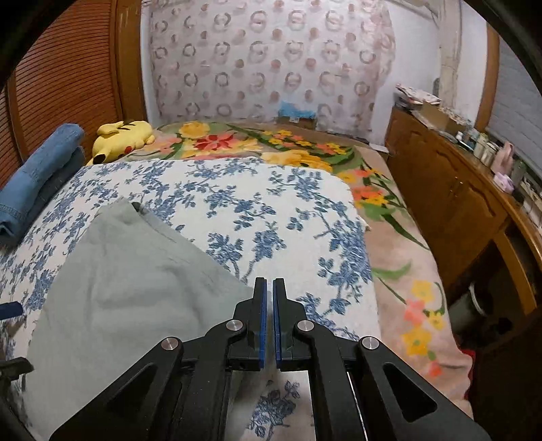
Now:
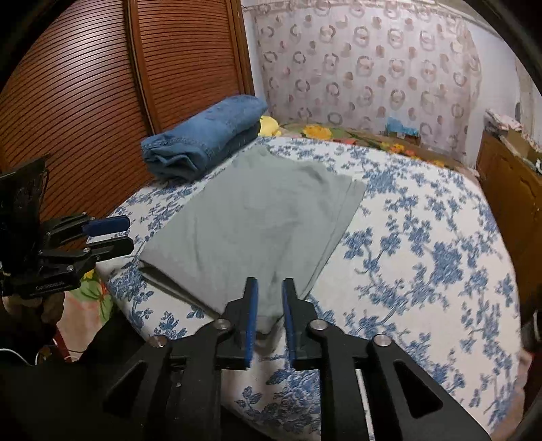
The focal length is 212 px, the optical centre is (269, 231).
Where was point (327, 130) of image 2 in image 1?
[206, 125]
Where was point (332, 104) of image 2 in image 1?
[221, 96]
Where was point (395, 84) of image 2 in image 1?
[291, 68]
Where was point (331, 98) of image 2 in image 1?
[219, 89]
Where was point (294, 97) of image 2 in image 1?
[182, 93]
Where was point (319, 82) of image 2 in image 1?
[207, 73]
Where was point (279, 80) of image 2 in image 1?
[168, 77]
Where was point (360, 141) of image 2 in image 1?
[239, 133]
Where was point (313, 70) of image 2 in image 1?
[202, 62]
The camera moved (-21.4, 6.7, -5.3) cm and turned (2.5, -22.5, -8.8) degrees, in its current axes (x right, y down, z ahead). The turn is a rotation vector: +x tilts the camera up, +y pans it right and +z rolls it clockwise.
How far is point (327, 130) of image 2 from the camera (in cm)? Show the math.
Match in image 1: (206, 125)
Lens distortion: too large to triangulate
Depth by eye ≈ 129.0 cm
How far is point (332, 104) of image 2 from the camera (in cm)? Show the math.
Match in image 1: (221, 96)
Lens distortion: too large to triangulate
Depth by eye ≈ 170.7 cm
